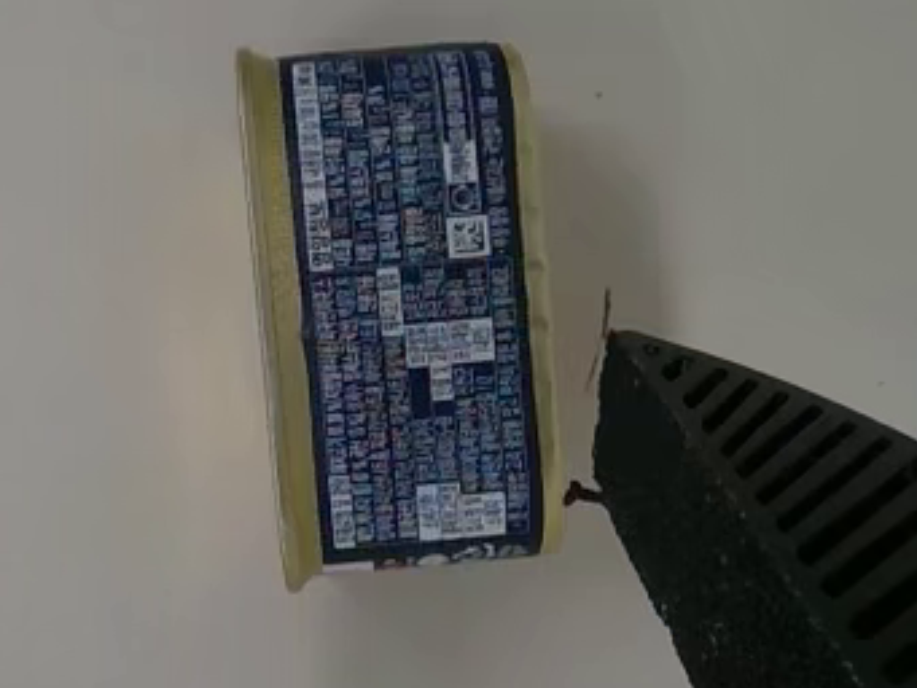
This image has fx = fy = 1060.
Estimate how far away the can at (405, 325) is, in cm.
19.1
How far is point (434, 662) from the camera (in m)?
0.24
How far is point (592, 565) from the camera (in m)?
0.24
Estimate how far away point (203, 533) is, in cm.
24.5
